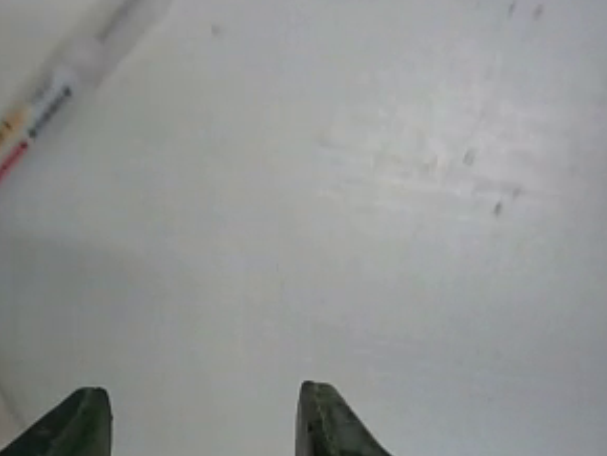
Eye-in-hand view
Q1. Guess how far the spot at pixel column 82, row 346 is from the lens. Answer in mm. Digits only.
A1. 255

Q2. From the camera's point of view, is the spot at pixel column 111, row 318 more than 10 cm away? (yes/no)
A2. yes

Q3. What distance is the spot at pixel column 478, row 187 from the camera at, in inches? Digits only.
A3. 10.2

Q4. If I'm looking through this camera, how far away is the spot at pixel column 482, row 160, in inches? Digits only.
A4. 10.2

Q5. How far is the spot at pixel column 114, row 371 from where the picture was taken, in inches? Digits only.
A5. 10.1

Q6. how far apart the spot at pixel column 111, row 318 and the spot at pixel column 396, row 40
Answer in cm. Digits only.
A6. 12.1

